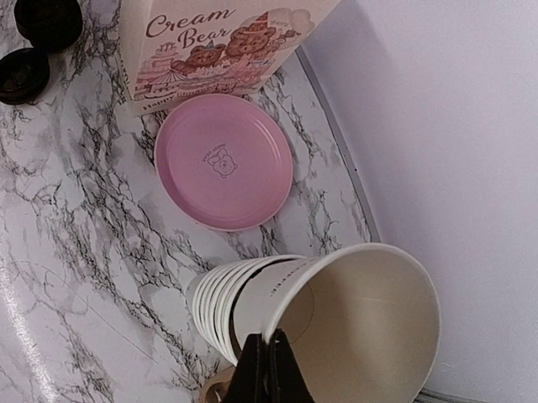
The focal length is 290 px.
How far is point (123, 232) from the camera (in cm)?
32.9
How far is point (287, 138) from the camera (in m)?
0.469
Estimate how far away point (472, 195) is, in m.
0.352
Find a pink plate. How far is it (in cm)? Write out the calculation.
Position in the image: (224, 165)
Opposite edges: (173, 110), (275, 212)
Size in the image = √((275 - 173)² + (212 - 110)²) = 144 px
Physical size ≈ 19.8 cm
Depth = focal length × physical size / size in the image = 290 × 19.8 / 144 = 39.9 cm
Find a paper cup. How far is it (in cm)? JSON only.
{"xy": [356, 308], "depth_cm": 14.8}
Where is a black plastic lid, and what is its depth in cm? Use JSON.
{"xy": [25, 71], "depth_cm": 27.9}
